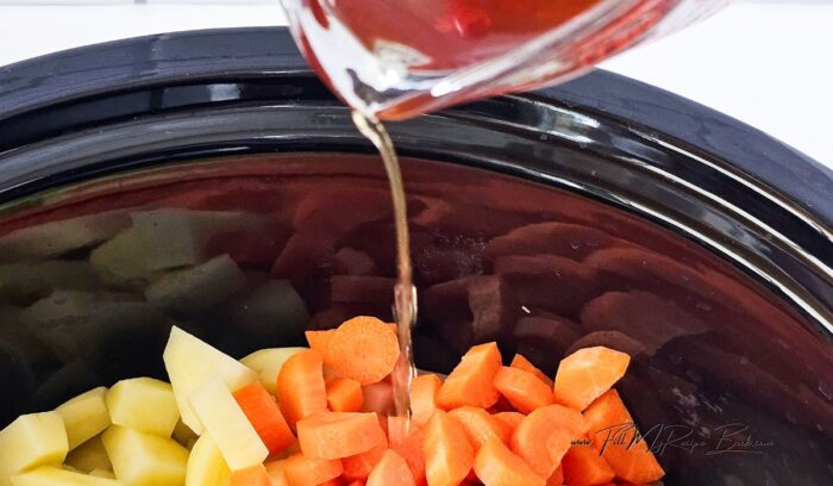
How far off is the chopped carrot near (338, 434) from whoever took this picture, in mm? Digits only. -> 562
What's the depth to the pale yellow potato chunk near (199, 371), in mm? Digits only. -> 569
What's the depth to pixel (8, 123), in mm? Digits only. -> 514
